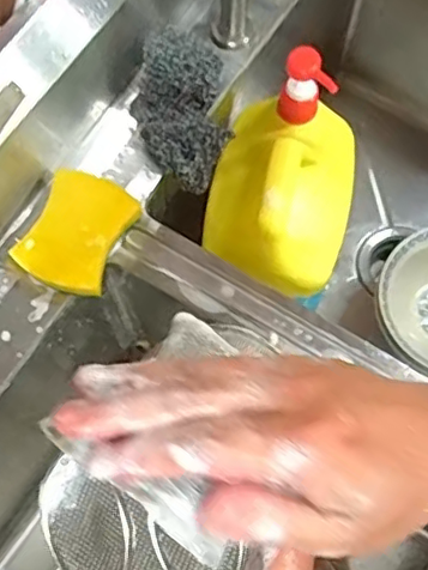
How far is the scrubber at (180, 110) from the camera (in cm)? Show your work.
Endpoints: (196, 33), (165, 175)
Actual size ~ 13.2 cm
Size in the image = sqrt((196 - 165)**2 + (175 - 33)**2) = 145 px
Focal length ~ 690 px
Depth = focal length * actual size / size in the image = 690 * 13.2 / 145 = 62.8 cm
